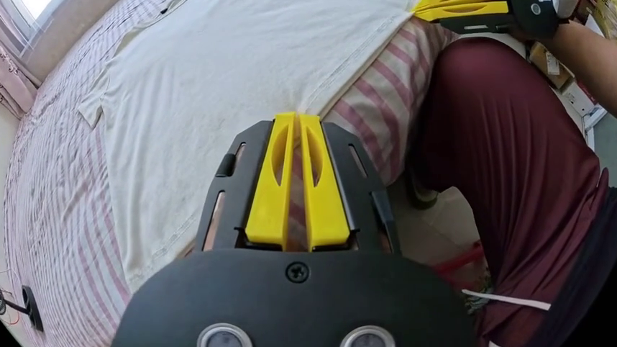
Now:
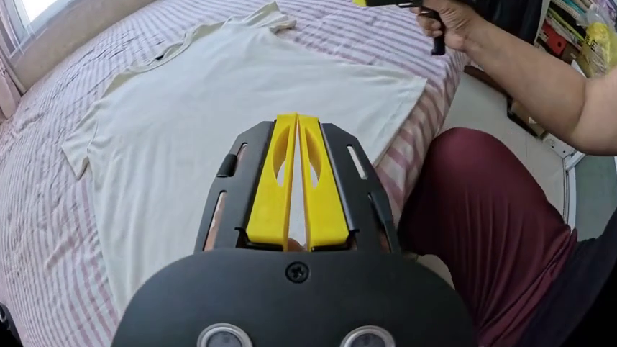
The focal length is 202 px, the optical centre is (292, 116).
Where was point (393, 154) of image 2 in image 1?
[394, 50]
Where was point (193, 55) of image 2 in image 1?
[196, 1]
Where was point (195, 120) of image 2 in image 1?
[198, 47]
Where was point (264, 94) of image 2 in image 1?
[263, 15]
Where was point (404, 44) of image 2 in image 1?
out of view
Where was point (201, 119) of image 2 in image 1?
[203, 45]
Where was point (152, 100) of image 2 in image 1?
[158, 43]
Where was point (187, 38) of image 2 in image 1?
out of view
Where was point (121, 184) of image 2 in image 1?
[130, 117]
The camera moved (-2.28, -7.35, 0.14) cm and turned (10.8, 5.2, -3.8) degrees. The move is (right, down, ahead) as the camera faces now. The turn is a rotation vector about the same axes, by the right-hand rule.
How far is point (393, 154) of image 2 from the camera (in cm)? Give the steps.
In image 1: (394, 50)
Lens distortion: too large to triangulate
Depth: about 22.5 cm
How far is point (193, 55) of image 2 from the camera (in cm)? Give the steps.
In image 1: (196, 1)
Lens distortion: too large to triangulate
Depth: about 45.6 cm
